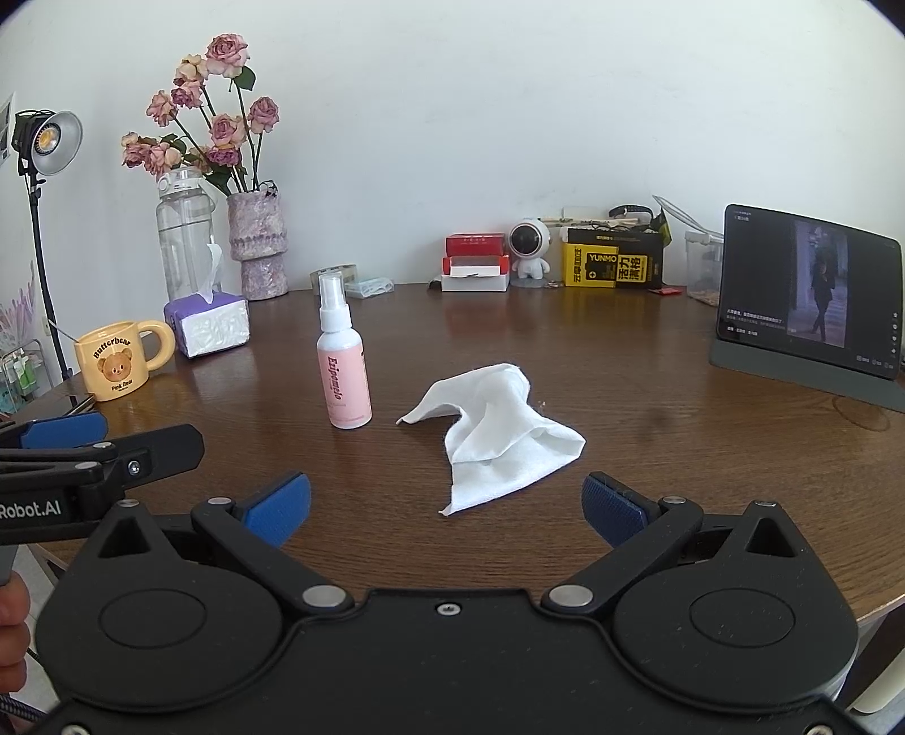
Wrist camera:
- Is the pixel column number of the yellow mug lower than that of the image's centre column?
= yes
- Supposing the image were spun a quarter turn four times, would the white tissue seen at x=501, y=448 lie to the right or left of the yellow mug?
= right
- If a cord tied at the lens exactly reached the white tissue, would it be too short for the yellow mug?
= yes
- Which way would a fan aimed from the bottle seen at x=340, y=353 at the white tissue push the air, left or right as seen by the camera?
= right
- After a quarter turn to the right, which edge would the purple tissue box seen at x=205, y=328 be closer to, the top or bottom?
= top
